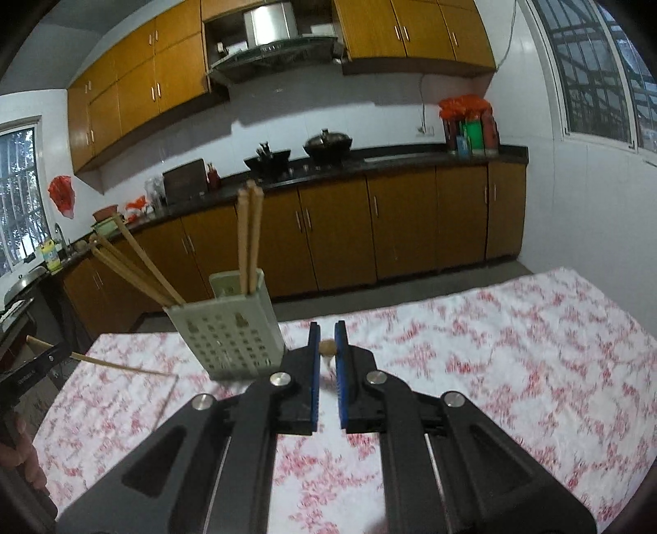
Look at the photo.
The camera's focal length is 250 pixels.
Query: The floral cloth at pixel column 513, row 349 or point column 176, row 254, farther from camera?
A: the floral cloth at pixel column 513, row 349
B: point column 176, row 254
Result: B
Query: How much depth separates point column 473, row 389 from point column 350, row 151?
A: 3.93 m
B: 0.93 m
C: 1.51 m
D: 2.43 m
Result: C
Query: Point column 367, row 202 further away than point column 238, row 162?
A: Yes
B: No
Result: B
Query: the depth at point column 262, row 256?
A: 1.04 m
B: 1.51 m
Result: B
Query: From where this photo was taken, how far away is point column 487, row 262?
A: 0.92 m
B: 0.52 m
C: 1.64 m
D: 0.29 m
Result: C
